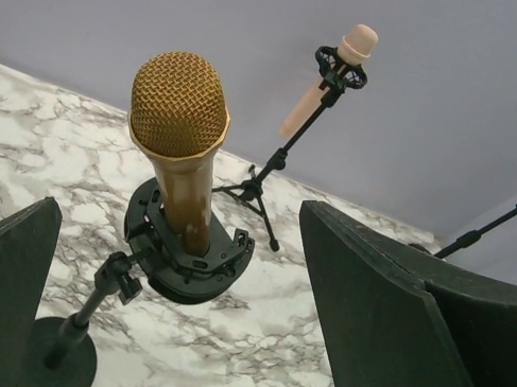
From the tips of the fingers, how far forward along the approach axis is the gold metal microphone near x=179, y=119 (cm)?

Around 4.5 cm

